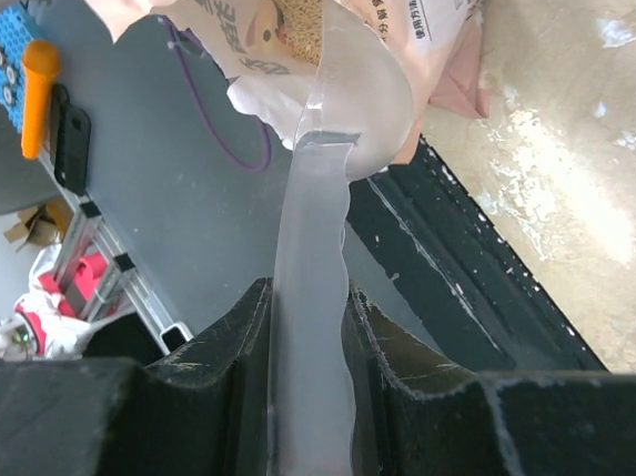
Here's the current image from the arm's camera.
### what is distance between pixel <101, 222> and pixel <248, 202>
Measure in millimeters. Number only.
353

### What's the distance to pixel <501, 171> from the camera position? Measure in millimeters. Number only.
344

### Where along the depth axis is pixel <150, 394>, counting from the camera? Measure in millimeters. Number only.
40

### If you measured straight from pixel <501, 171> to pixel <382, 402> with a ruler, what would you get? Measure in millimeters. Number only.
322

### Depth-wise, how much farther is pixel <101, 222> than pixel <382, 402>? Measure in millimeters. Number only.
659

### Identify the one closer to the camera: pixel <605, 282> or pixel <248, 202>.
pixel <605, 282>

